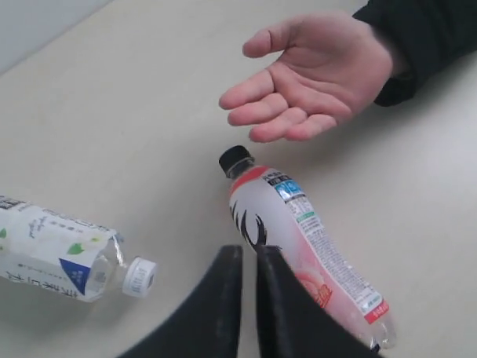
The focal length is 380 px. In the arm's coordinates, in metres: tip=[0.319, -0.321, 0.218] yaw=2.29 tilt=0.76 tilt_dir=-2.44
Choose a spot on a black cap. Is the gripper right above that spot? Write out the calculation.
Black cap: pixel (238, 153)
Where the gripper would land: (245, 314)
Offset right in the image ~ -0.008 m
Offset up in the image ~ 0.138 m
Image right, in the arm's axes = (cos(yaw), sin(yaw)) = (cos(2.29), sin(2.29)) = (-0.659, 0.752)
Image up, in the arm's axes = (-sin(yaw), cos(yaw)) = (-0.752, -0.659)
Move = offset right * image right + offset up * image up = -0.008 * (-0.659, 0.752) + 0.138 * (-0.752, -0.659) = (-0.099, -0.097) m
Goal = tip + move = (0.319, -0.321) + (-0.099, -0.097) = (0.220, -0.418) m
Length of the move = sqrt((-0.099)**2 + (-0.097)**2) = 0.139 m
Lined up (within 0.02 m)? 0.139 >= 0.02, so no
